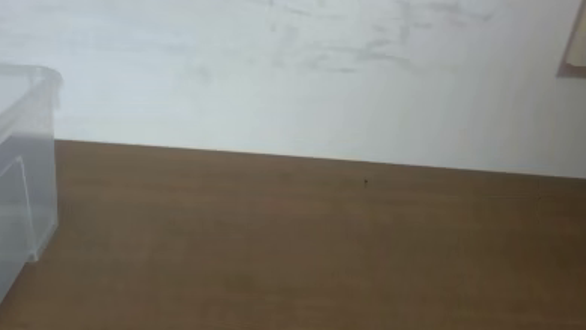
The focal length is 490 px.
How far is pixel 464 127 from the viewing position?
61.6 cm

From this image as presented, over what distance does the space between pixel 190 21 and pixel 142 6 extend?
56 mm

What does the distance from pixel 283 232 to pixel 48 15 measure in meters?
0.373

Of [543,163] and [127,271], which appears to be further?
[543,163]

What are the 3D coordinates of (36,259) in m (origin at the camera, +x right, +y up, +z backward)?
(-0.214, -0.079, -0.389)

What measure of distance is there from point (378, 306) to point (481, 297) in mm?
90

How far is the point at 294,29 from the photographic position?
1.858 ft

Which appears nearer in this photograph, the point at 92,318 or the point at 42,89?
the point at 92,318

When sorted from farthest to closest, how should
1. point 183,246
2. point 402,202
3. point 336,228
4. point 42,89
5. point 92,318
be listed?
point 402,202 > point 336,228 > point 183,246 > point 42,89 > point 92,318

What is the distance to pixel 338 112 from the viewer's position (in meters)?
0.608

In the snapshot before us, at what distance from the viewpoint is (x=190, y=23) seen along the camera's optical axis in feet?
1.852

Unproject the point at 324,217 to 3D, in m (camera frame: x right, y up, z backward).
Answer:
(0.031, -0.054, -0.497)

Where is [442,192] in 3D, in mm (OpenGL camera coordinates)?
(171, -32, -576)

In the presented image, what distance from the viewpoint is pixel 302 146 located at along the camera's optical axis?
0.627m

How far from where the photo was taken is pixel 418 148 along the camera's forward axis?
0.627m

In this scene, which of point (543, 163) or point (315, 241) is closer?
point (315, 241)

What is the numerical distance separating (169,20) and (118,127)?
151mm

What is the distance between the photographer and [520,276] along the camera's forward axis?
0.434 m

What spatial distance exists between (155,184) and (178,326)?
8.83 inches

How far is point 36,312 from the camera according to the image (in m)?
0.336

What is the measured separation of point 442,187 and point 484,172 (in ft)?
0.289

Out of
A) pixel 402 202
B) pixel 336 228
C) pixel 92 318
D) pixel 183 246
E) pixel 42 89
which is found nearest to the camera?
pixel 92 318

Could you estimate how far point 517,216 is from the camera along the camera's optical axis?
53.8 centimetres
